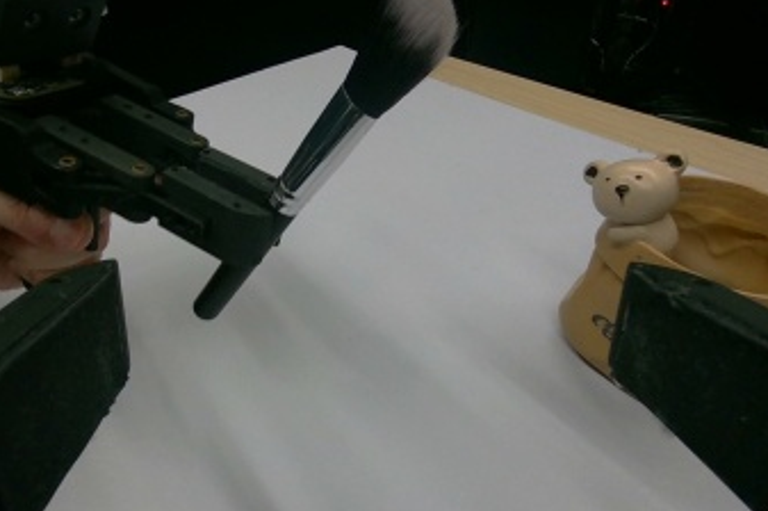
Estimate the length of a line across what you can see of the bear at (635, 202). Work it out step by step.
Physical size: about 2.9 cm
Edges: (635, 160), (635, 240)
Apparent size = 240 - 160 = 80 px
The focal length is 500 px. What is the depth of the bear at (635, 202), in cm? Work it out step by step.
Depth = focal length * physical size / apparent size = 500 * 2.9 / 80 = 18.1 cm
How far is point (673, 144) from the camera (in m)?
0.402
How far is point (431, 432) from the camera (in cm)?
21.6
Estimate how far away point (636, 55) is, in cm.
156.5
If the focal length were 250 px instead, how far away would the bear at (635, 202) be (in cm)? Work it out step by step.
Depth = focal length * physical size / apparent size = 250 * 2.9 / 80 = 9.1 cm
